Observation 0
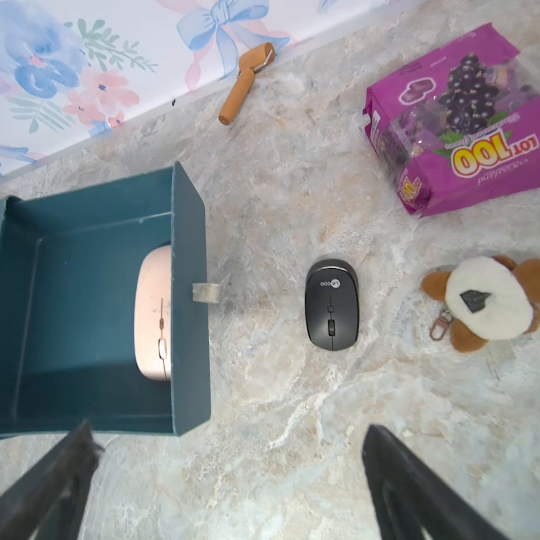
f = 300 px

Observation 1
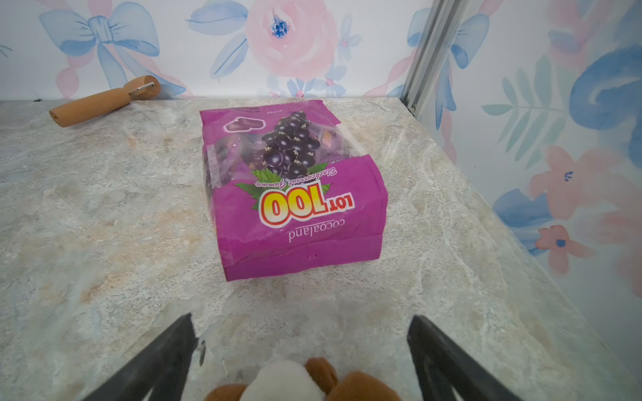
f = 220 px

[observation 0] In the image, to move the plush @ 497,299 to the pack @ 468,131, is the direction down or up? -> up
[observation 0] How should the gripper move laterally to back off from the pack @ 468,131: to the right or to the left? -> left
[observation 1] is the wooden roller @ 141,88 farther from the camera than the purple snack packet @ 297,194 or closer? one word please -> farther
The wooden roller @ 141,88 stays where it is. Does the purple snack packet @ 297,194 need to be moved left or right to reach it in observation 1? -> left
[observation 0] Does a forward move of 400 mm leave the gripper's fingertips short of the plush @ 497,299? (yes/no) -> No
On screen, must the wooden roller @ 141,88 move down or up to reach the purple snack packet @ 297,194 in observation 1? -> down
